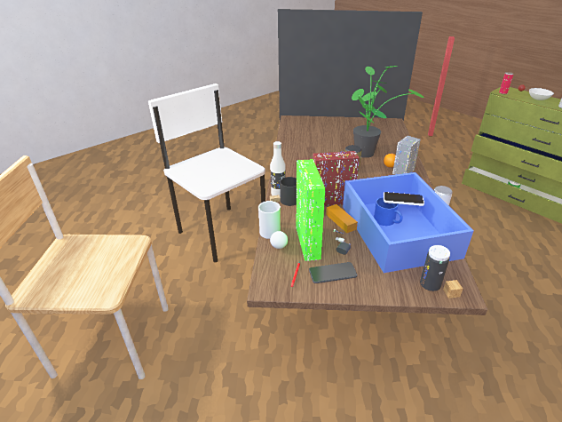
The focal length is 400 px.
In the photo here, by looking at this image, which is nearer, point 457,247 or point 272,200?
point 457,247

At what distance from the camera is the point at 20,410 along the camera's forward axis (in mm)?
1644

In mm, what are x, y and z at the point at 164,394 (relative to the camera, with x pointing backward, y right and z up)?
(-1683, -484, -763)

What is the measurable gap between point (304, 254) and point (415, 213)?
0.519 metres

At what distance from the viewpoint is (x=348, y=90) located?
2.317 m

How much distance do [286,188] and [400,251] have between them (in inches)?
20.98

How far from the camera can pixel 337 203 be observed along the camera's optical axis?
5.354ft

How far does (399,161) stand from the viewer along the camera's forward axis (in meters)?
1.785

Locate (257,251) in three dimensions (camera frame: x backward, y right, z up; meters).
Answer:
(-1.403, -0.079, -0.142)

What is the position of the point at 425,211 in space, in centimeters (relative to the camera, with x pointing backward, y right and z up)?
(-154.4, 56.4, 0.1)

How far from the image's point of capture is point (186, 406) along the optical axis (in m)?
1.635

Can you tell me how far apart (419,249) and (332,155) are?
1.630 ft

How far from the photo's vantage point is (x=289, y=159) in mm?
1968

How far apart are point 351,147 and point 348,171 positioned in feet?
0.994

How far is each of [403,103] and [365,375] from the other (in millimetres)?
1515

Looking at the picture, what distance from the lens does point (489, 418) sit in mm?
1555

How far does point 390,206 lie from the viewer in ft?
5.074

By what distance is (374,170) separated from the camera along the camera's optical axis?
1.873 metres

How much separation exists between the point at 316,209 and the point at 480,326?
125.3cm
